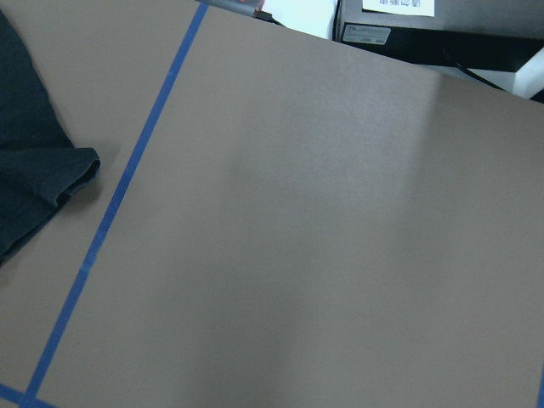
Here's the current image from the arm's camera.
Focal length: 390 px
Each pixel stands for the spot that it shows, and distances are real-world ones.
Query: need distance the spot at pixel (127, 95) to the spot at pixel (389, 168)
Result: 0.260 metres
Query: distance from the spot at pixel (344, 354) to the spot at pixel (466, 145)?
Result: 0.219 metres
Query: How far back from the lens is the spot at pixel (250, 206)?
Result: 0.356 metres
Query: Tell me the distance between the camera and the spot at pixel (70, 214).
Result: 0.360 metres
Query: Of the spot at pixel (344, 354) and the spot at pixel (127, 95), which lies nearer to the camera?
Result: The spot at pixel (344, 354)
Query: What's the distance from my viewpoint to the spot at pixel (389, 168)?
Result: 0.361 metres
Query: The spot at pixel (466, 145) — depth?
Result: 0.364 metres
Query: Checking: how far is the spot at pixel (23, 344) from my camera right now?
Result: 0.334 metres
